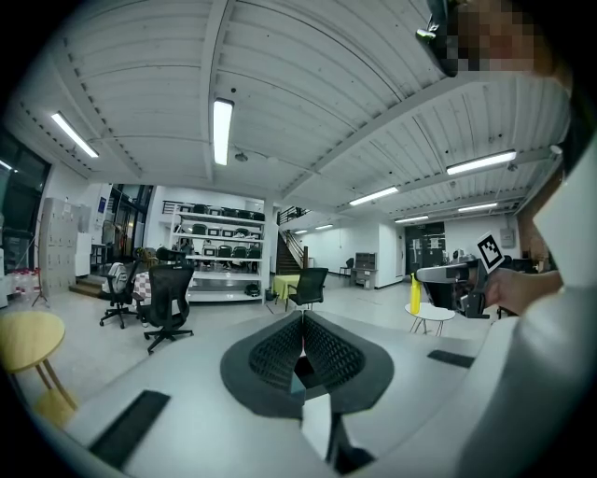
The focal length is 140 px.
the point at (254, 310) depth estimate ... 255.2 cm
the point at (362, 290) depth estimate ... 428.8 cm
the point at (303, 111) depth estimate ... 140.0 cm
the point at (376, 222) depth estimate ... 472.8 cm
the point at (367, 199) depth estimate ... 292.3 cm
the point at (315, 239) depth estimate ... 668.4 cm
